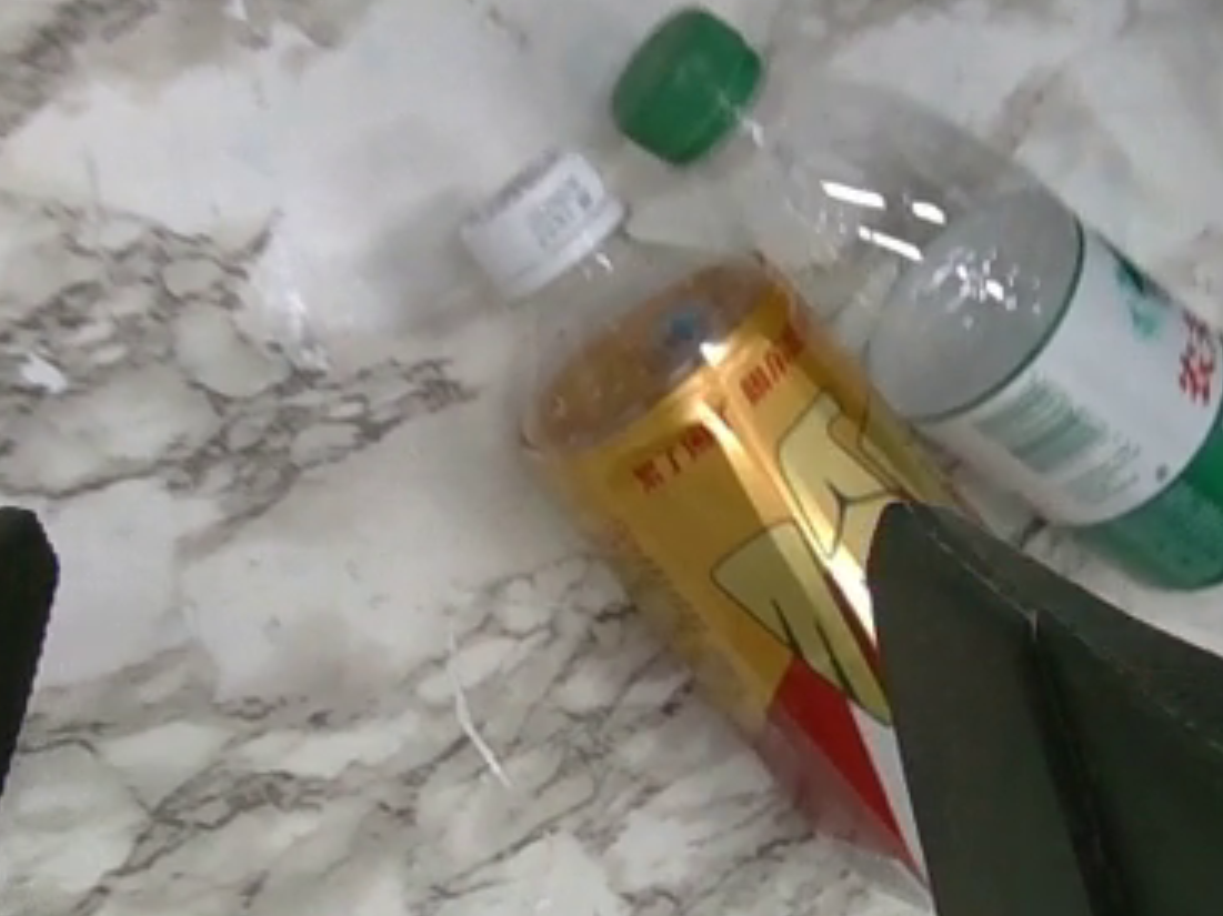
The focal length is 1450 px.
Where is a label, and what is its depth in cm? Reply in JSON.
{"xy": [1144, 438], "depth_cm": 33.0}
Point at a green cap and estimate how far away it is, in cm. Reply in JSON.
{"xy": [684, 91], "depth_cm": 30.1}
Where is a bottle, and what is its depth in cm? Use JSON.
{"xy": [1048, 364], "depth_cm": 31.9}
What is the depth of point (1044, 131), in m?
0.403
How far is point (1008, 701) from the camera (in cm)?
11.3
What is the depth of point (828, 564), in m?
0.283
